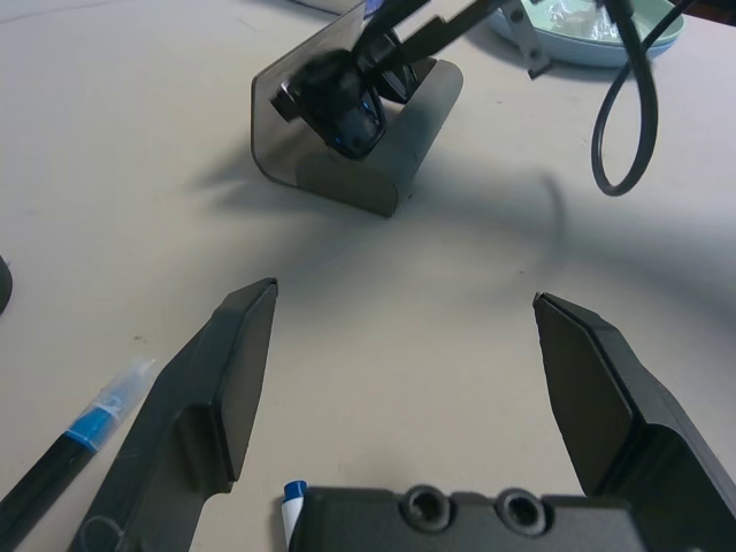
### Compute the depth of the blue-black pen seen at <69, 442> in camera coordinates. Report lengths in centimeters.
16.5

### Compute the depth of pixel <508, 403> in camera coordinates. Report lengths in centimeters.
18.7

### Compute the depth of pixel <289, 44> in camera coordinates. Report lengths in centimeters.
42.8

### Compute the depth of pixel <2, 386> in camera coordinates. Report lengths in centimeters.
18.1

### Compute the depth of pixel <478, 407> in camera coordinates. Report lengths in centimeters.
18.5

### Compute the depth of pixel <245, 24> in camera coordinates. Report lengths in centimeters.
45.0

